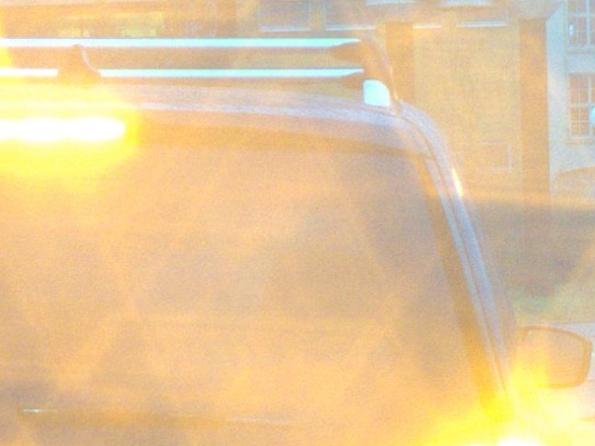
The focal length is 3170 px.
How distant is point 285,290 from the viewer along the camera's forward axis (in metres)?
4.79

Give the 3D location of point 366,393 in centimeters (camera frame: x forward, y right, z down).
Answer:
(491, 11, 26)

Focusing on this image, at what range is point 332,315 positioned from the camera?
16.0ft

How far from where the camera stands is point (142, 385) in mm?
4798

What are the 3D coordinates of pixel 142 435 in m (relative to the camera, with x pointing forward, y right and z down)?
(4.78, -0.23, 0.32)

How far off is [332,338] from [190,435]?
26 cm

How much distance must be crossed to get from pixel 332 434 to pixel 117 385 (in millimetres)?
334

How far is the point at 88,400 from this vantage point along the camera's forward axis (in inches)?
187

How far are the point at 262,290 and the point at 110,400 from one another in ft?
0.92

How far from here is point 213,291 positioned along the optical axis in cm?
482

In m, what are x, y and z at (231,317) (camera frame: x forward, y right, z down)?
(4.73, -0.10, 0.14)

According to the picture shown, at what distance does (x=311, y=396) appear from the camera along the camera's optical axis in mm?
4770

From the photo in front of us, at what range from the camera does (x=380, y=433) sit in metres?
4.79

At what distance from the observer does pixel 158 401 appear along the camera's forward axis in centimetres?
475

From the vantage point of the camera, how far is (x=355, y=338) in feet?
15.7
